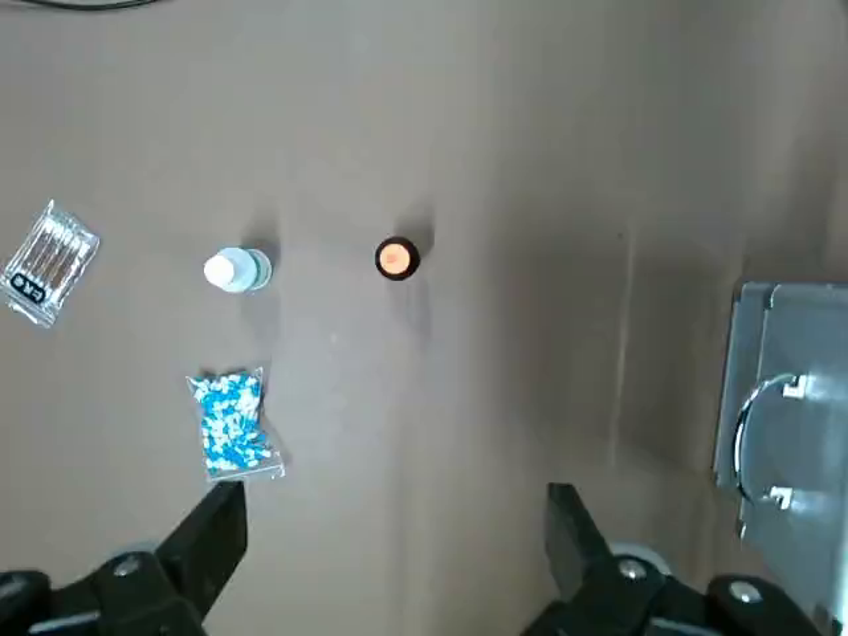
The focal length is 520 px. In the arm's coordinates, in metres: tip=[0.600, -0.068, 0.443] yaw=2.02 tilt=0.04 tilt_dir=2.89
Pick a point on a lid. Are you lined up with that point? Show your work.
Lid: at (782, 424)
Spot straight below the gripper: (416, 331)
Offset right in the picture ≈ 0.314 m
Offset up in the picture ≈ -0.063 m
Picture right, in the arm's axes = (cos(yaw), sin(yaw)) = (cos(2.02), sin(2.02)) = (-0.434, 0.901)
Picture up, in the arm's axes = (-sin(yaw), cos(yaw)) = (-0.901, -0.434)
Move = offset right × picture right + offset up × picture up = 0.314 × (-0.434, 0.901) + (-0.063) × (-0.901, -0.434) = (-0.080, 0.310) m
Goal = tip + move = (0.600, -0.068) + (-0.080, 0.310) = (0.520, 0.242) m
Distance to move = √((-0.080)² + 0.310²) = 0.320 m
Lined up (within 0.02 m)? 0.320 ≥ 0.02, so no
